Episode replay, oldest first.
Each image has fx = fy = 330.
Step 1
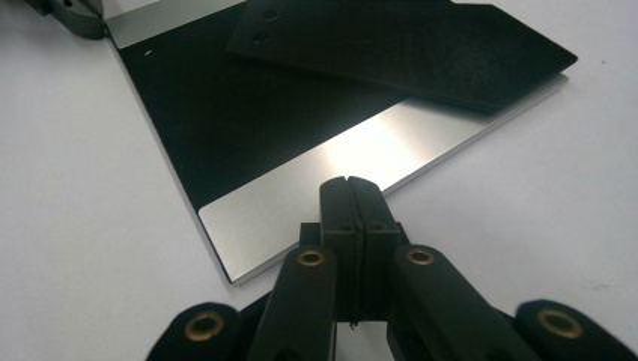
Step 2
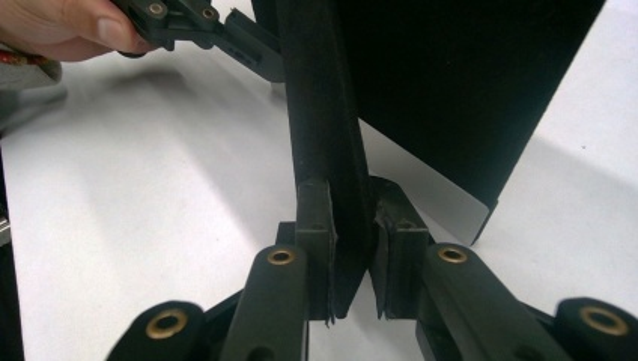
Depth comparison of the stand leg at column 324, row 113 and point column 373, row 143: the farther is point column 373, row 143.
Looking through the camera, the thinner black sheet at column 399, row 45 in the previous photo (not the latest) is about 14.5 centimetres away.
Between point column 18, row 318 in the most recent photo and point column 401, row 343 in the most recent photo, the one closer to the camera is point column 401, row 343 in the most recent photo.
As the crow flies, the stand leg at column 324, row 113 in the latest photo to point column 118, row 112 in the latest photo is 20.4 centimetres.
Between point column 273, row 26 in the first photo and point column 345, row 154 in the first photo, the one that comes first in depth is point column 345, row 154 in the first photo.
